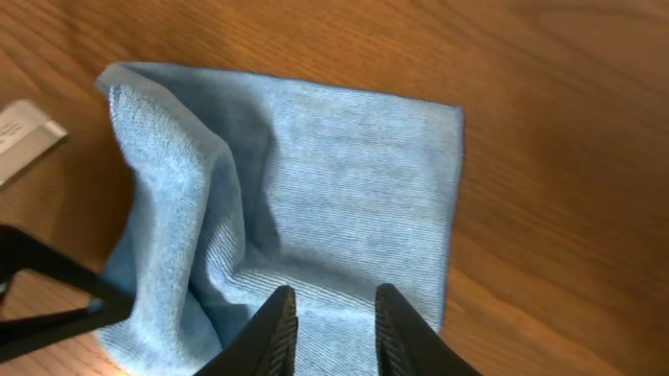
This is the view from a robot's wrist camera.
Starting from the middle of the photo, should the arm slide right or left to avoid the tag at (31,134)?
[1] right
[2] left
[1]
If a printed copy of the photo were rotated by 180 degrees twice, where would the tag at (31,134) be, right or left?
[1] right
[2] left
[2]
